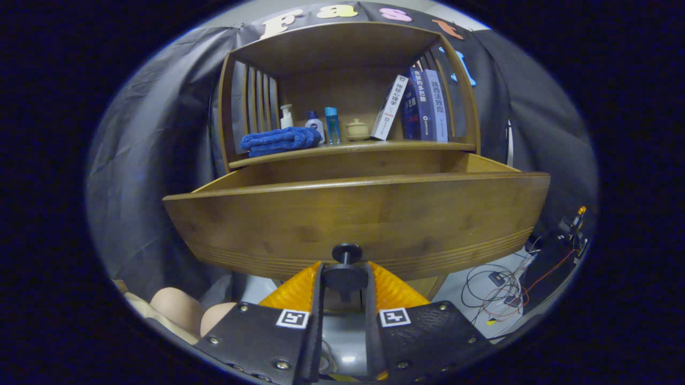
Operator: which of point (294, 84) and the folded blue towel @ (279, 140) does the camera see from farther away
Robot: Point (294, 84).
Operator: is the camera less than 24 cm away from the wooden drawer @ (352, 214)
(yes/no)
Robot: Yes.
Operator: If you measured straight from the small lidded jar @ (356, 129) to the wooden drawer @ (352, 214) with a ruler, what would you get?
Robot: 45.5 cm.
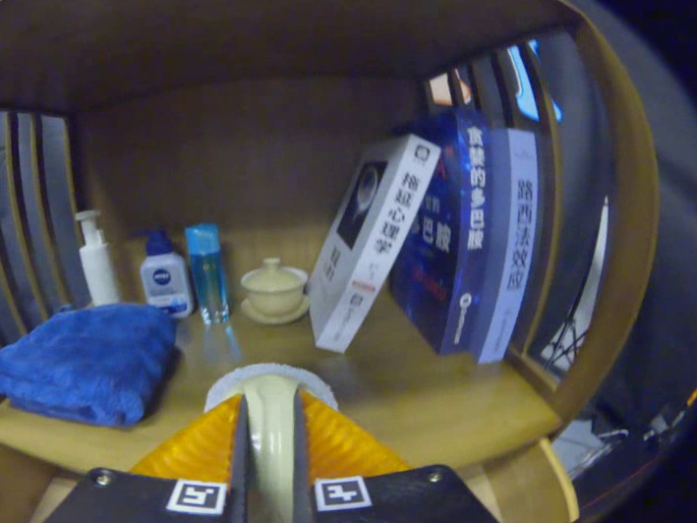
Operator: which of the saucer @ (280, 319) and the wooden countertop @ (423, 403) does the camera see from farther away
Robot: The saucer.
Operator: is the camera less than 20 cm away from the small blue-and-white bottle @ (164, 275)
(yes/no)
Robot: No.
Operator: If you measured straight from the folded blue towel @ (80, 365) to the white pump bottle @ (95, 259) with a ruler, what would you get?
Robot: 21.2 cm.
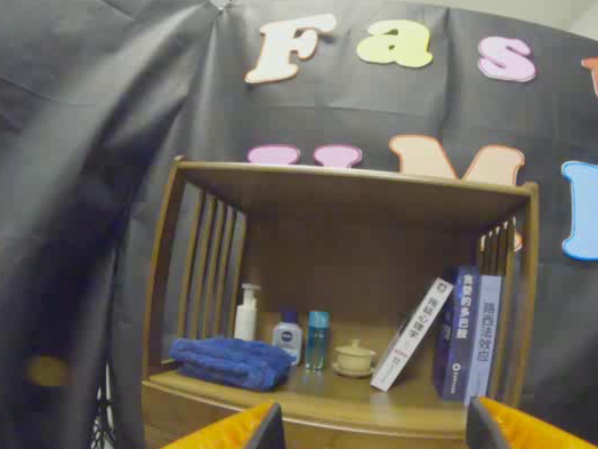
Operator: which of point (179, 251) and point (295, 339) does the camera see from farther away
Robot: Point (179, 251).
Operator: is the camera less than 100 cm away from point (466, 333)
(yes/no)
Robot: Yes.
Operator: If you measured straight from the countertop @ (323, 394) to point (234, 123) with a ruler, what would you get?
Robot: 87.0 cm.
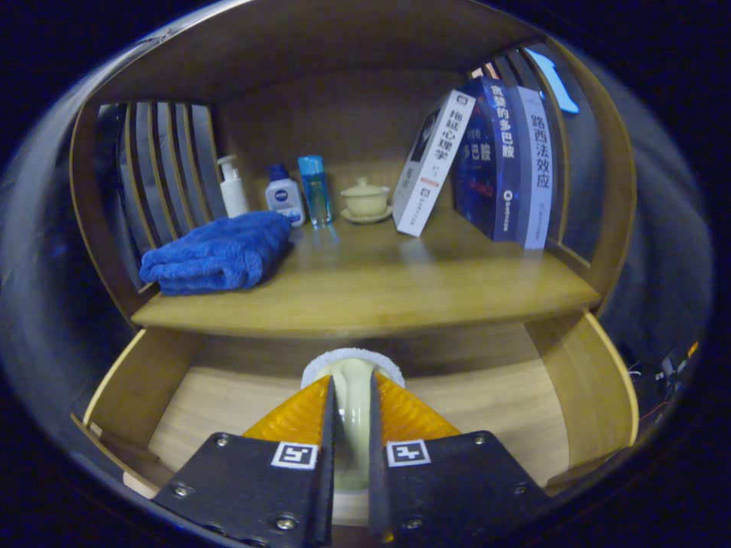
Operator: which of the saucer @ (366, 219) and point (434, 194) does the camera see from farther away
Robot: The saucer @ (366, 219).
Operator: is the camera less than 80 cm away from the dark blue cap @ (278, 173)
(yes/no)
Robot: Yes.
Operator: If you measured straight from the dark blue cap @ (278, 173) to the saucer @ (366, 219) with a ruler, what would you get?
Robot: 18.4 cm.
